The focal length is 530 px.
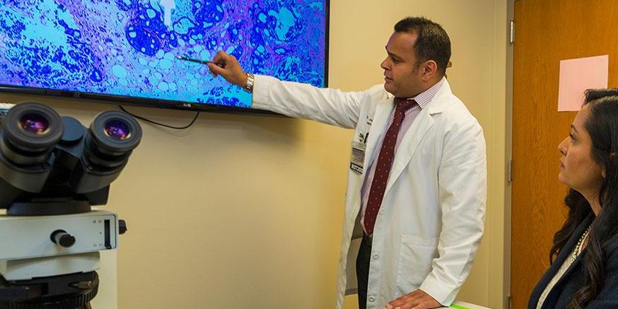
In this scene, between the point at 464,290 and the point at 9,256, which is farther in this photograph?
the point at 464,290

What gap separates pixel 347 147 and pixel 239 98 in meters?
0.67

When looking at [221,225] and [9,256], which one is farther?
[221,225]

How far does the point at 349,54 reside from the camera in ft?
7.94

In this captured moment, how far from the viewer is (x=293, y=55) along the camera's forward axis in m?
2.11

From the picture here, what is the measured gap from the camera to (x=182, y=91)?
1815 mm

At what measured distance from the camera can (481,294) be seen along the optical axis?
3109 mm

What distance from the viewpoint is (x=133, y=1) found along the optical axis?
5.54 ft

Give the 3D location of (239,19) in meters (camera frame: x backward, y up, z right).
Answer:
(-1.95, 0.50, -0.26)

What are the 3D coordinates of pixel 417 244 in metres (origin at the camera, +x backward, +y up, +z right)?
(-1.79, -0.31, 0.37)

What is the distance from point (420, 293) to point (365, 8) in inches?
55.4

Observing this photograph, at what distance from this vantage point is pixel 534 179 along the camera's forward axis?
294 cm

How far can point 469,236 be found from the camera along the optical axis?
1726 mm

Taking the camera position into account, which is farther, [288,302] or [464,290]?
[464,290]

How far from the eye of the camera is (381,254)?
6.00 ft

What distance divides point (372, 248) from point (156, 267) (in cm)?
77

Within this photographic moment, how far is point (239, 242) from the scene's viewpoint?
2.08 meters

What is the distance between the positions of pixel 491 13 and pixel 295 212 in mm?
1835

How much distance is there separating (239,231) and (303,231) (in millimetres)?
327

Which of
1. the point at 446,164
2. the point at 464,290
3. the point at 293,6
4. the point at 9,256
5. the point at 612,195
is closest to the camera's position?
the point at 9,256

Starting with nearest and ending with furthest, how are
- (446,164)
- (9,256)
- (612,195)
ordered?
(9,256) < (612,195) < (446,164)

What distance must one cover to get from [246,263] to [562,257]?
126cm

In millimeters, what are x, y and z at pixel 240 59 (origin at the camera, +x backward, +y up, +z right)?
(-1956, 352, -254)
